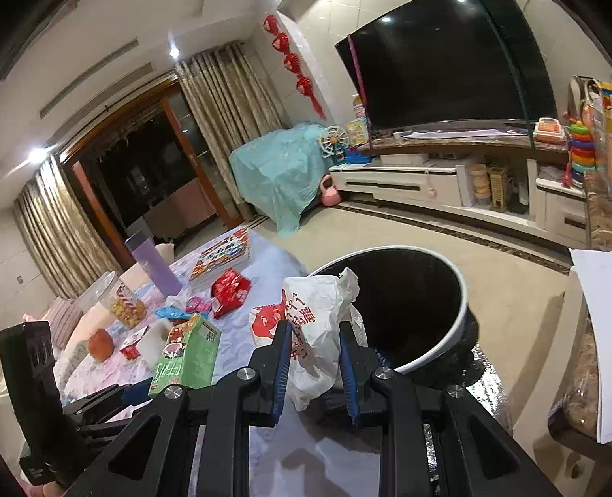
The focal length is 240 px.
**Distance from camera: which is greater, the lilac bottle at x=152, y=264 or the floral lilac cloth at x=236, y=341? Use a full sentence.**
Of the lilac bottle at x=152, y=264 and the floral lilac cloth at x=236, y=341, the one farther from the camera is the lilac bottle.

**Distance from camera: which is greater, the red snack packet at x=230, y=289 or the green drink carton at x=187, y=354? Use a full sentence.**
Of the red snack packet at x=230, y=289 and the green drink carton at x=187, y=354, the one farther from the camera is the red snack packet.

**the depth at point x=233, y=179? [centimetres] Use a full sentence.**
From where the picture was taken, point x=233, y=179 is about 258.3 centimetres away.

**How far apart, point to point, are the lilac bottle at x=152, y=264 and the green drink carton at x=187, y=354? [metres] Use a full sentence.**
The 3D distance between the lilac bottle at x=152, y=264 and the green drink carton at x=187, y=354 comes to 0.454 metres.

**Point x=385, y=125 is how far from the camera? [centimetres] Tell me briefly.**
The distance between the lens and point x=385, y=125 is 133.0 centimetres.

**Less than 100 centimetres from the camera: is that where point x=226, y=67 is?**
No.

